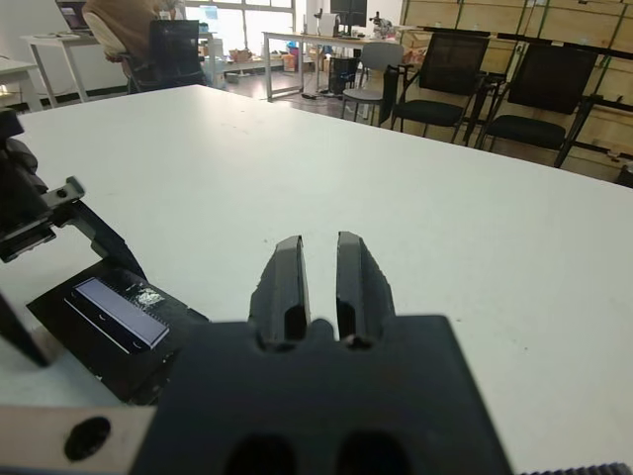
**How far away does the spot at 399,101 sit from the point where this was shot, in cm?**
about 226 centimetres

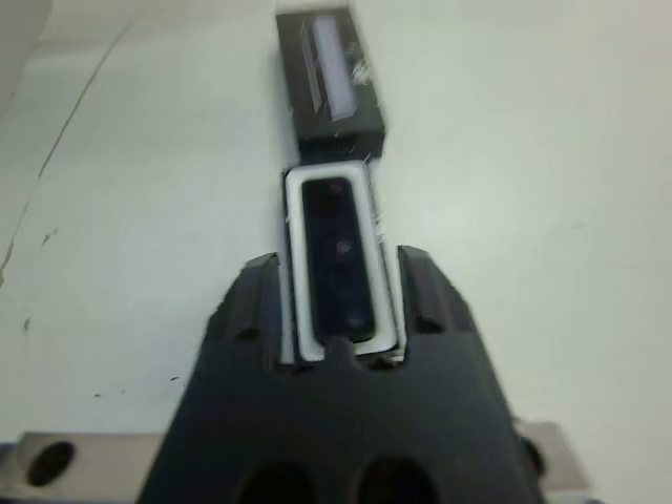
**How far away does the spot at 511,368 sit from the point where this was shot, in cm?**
about 16 centimetres

